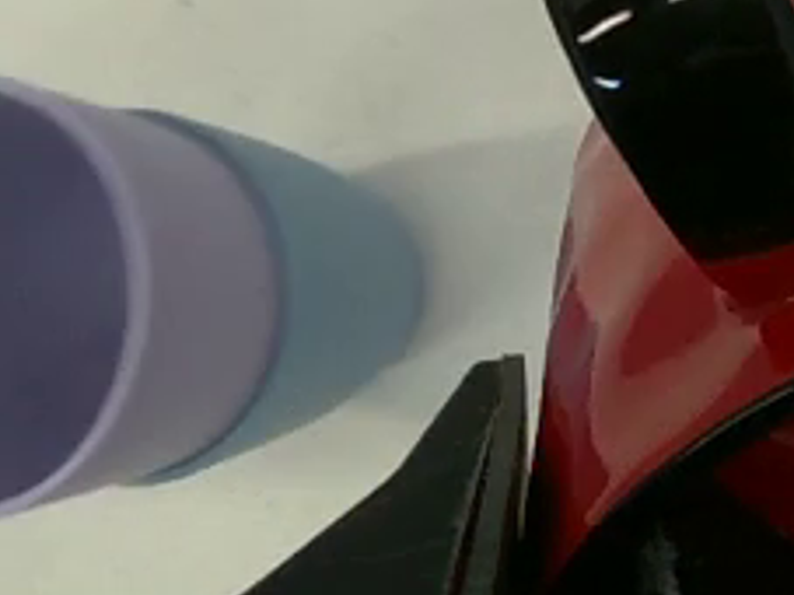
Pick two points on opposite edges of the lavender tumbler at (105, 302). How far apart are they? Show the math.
Actual span ≈ 7.0 cm
Endpoints: (63, 496), (148, 113)
Span in the image = √((148 - 63)² + (496 - 113)²) = 392 px
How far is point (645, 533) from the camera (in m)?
0.094
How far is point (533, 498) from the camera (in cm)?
11.1
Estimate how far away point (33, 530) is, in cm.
40.9
